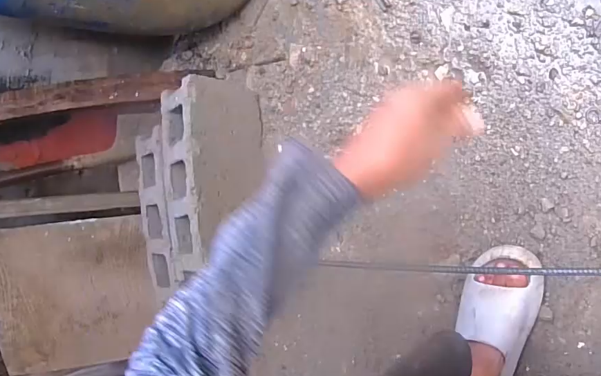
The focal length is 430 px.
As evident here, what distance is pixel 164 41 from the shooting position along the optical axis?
45.89 inches

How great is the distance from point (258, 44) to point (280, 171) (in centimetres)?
66.5

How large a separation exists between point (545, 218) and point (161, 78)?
0.839 m

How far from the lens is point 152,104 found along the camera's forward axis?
96.3 centimetres

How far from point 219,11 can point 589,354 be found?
99.3 centimetres

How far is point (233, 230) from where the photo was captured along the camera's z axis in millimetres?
345

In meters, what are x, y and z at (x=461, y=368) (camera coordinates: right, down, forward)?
(0.150, 0.178, 0.367)

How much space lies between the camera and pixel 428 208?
0.670 m

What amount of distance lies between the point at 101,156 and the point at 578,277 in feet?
3.368

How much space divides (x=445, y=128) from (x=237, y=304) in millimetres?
231

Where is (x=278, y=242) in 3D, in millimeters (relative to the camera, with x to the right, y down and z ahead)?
(-18, 42, 328)

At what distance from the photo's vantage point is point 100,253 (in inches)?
38.90

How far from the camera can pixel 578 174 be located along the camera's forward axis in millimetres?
502

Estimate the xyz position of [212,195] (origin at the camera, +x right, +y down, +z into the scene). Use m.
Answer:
(-0.172, 0.013, 0.817)

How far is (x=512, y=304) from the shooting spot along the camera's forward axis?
51.4 centimetres

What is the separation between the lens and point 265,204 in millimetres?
343

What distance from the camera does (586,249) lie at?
49.0 centimetres
